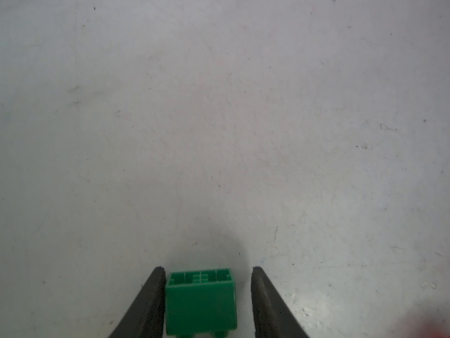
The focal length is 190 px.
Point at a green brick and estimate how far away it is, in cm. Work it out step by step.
Position in the image: (201, 309)
Endpoints: (166, 306), (235, 302)
Apparent span = √((235 − 166)² + (306 − 302)²) = 69 px
Real span ≈ 2.9 cm
Distance from the camera = focal length × real span / apparent span = 190 × 2.9 / 69 = 8.0 cm
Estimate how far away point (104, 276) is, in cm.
9.7
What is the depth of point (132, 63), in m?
0.108
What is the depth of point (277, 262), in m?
0.102
